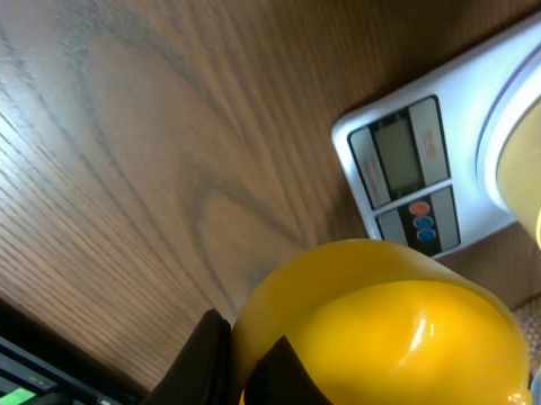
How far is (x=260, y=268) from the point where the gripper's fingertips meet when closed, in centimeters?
19.2

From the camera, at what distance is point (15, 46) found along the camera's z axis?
162 millimetres

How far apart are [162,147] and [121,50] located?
2.23 inches

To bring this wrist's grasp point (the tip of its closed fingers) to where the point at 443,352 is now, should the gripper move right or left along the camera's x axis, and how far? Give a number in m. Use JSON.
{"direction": "right", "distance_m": 0.055}

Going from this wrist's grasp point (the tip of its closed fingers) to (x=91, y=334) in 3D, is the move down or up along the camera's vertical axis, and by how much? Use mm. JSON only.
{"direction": "down", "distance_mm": 71}

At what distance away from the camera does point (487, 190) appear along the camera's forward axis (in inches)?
10.19

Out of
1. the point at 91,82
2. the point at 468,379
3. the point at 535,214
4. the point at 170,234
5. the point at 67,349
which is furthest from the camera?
the point at 67,349

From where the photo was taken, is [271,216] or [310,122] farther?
[271,216]

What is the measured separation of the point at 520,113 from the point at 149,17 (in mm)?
213

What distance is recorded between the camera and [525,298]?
0.420m

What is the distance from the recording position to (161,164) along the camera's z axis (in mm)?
215

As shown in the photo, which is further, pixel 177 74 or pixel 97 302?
pixel 97 302

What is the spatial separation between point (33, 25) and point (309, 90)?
145mm

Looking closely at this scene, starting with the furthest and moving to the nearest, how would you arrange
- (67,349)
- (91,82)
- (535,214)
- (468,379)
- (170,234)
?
1. (67,349)
2. (170,234)
3. (535,214)
4. (91,82)
5. (468,379)

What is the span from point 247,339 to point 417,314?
51 mm

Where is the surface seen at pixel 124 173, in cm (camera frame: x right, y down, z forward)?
(-8.7, -1.7, 21.2)

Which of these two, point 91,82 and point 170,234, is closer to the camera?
point 91,82

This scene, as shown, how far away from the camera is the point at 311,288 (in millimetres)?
78

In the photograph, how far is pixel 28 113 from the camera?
17.9cm

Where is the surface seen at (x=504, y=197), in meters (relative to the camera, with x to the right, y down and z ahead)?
(0.147, -0.003, 0.243)

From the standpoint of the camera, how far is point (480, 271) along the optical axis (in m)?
0.368

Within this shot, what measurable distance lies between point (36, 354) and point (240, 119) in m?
0.223

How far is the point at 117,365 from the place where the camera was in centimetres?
30.4

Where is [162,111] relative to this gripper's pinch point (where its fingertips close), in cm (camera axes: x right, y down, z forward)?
(-5.1, -8.4, 10.4)

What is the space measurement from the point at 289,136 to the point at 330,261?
0.509ft

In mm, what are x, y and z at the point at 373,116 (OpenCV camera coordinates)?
(59, -50, 218)

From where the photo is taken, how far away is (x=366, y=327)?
0.105m
